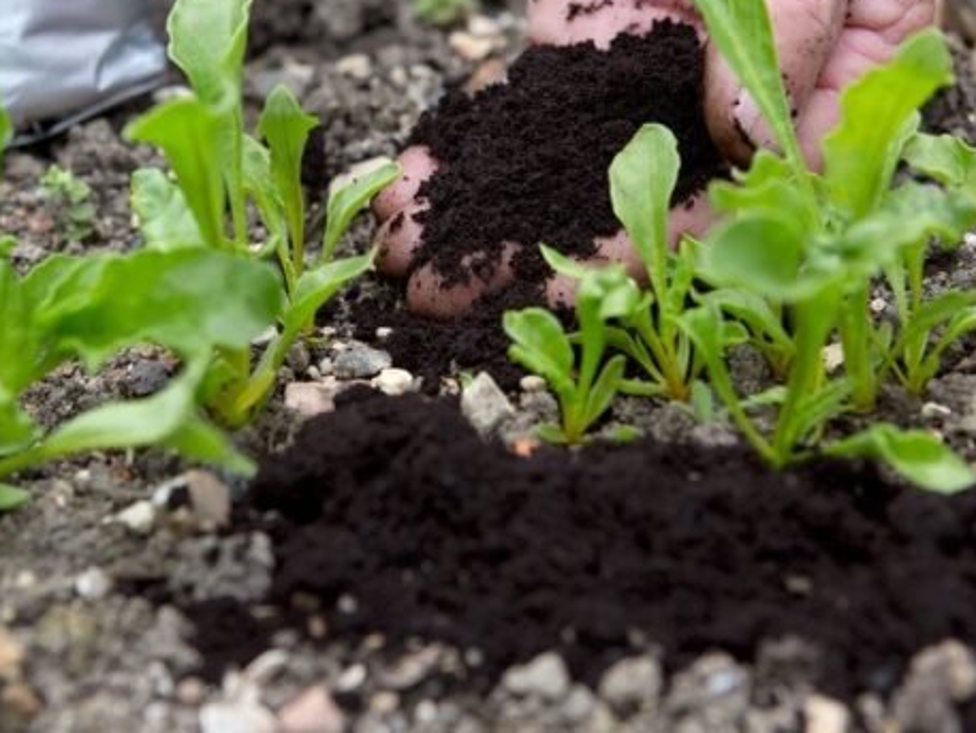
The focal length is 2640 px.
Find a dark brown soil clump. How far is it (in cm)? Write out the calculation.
Position in the image: (556, 150)
Edges: (417, 253), (701, 56)
Size in pixels = sqrt((701 - 417)^2 + (253 - 56)^2) = 346 px
Actual size: about 8.3 cm
Depth = focal length * actual size / size in pixels = 2640 * 8.3 / 346 = 63.3 cm
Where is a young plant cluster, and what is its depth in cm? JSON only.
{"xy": [806, 255], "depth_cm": 52.9}
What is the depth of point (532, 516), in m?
0.528
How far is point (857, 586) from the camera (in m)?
0.513
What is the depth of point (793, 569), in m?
0.523
